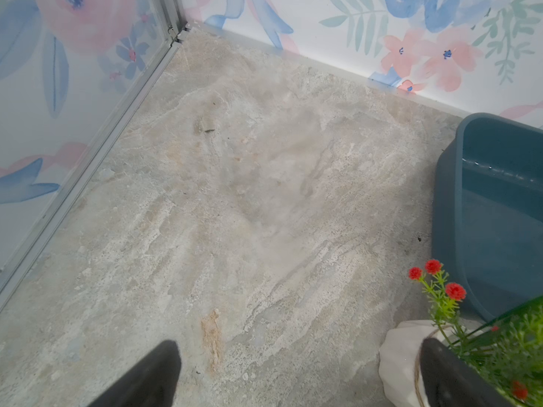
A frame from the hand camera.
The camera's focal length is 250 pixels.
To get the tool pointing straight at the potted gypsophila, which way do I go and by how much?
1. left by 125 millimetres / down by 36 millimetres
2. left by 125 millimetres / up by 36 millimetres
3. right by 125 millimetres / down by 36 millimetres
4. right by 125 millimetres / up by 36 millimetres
3
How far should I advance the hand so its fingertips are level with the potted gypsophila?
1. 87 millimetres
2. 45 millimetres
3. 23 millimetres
3
